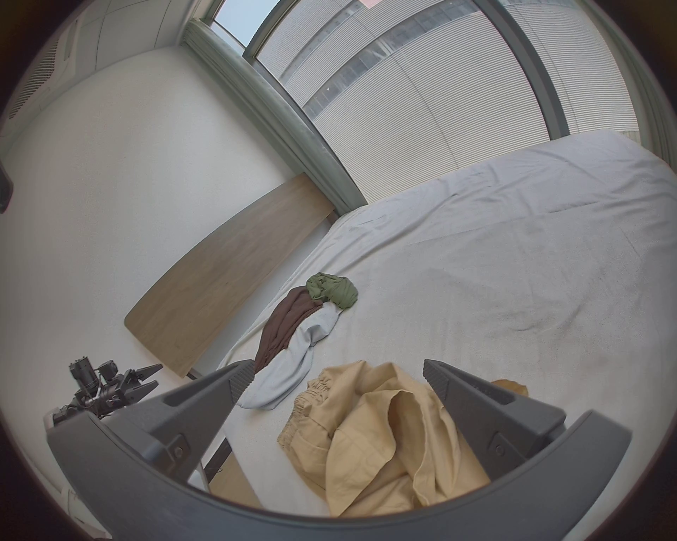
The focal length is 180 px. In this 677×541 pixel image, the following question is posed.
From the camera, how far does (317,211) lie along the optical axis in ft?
4.35

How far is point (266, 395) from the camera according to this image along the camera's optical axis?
379 millimetres

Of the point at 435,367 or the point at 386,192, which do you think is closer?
the point at 435,367

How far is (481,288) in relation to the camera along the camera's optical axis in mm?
295

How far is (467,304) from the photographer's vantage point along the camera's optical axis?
295mm

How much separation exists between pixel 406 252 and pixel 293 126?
1162mm

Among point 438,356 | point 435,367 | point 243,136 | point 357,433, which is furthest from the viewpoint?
point 243,136

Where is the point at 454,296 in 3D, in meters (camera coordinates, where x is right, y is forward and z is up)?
(0.234, 0.327, -0.051)

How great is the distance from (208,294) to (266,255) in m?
0.39

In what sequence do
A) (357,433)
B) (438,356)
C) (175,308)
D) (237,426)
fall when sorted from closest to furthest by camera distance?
(357,433) < (438,356) < (237,426) < (175,308)

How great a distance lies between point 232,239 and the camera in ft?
3.00

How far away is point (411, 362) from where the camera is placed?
11.33 inches

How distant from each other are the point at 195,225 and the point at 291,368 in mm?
922

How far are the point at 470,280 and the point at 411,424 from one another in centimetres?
29.7

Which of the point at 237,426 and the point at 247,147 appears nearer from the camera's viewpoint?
the point at 237,426

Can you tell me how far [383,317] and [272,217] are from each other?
38.04 inches

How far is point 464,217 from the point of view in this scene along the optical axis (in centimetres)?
48.2

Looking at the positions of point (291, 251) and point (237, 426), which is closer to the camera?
point (237, 426)

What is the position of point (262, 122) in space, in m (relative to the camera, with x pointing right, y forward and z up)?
(-0.568, 1.083, 1.122)

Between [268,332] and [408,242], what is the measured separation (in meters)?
0.56

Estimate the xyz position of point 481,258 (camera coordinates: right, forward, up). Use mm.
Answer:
(319, 342, 29)

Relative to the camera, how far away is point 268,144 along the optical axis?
1.22m

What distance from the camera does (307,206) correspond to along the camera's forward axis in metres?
1.28
